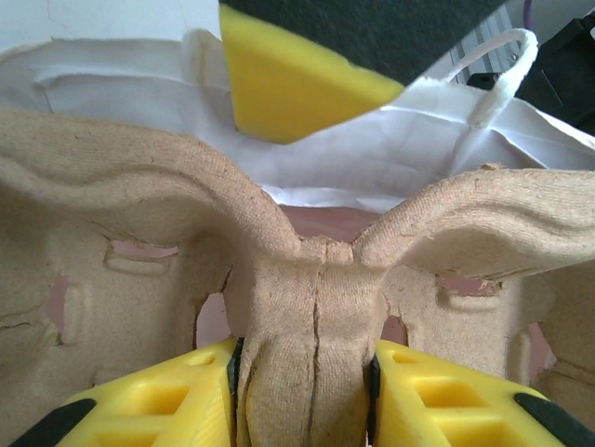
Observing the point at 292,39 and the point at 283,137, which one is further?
the point at 283,137

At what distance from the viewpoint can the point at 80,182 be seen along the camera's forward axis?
0.254 feet

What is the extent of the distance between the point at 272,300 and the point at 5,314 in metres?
0.08

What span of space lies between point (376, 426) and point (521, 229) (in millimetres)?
53

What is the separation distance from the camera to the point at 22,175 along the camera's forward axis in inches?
3.04

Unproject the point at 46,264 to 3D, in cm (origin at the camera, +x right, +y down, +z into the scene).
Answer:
(-7.0, 1.1, 10.1)

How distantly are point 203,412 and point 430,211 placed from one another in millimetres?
56

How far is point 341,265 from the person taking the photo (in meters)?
0.07

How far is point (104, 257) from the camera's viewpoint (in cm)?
10.4

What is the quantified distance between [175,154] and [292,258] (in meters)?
0.03

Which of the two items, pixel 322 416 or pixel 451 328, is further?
pixel 451 328

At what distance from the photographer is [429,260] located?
0.10 meters

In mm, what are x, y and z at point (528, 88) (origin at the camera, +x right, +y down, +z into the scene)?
(195, -114, 307)

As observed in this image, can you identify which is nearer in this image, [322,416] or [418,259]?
[322,416]

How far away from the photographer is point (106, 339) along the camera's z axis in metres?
0.11

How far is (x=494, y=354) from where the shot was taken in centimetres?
10.9

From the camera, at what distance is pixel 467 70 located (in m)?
0.44

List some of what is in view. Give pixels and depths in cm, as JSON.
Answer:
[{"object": "pulp cup carrier", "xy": [130, 186], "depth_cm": 7.7}]
